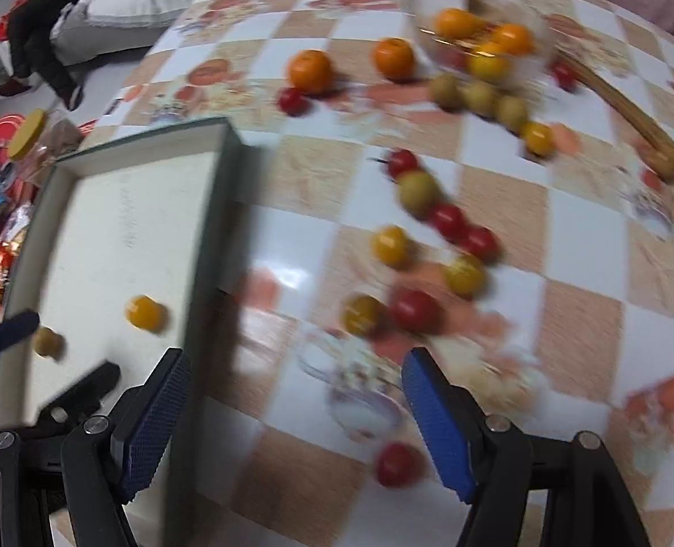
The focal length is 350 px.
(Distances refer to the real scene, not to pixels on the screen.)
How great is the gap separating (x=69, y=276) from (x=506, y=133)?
0.37 metres

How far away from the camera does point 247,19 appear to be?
32.0cm

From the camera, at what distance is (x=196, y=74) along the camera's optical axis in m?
0.30

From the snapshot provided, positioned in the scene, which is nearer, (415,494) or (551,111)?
(415,494)

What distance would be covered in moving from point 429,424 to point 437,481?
0.10 m

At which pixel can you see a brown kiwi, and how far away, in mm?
(48, 342), 200 mm

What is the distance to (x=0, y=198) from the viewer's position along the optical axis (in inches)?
17.42

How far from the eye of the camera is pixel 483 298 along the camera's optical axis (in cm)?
18.6

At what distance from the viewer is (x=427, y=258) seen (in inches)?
7.83

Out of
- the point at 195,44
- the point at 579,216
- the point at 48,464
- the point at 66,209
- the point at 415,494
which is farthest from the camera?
the point at 195,44

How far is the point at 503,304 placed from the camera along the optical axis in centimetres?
18.3

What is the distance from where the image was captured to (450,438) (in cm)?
7.9

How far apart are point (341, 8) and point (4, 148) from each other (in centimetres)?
78.1

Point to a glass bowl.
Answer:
(481, 29)

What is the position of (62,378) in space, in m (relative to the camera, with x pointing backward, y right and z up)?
(-0.205, -0.214, -0.087)

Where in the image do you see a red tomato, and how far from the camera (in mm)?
(396, 464), 150 mm

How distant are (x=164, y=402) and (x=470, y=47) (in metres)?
0.30

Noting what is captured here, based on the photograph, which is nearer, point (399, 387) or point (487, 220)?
point (399, 387)

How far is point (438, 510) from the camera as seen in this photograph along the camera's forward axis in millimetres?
152

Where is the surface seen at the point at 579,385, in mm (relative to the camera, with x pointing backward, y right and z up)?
(-159, 141, -64)
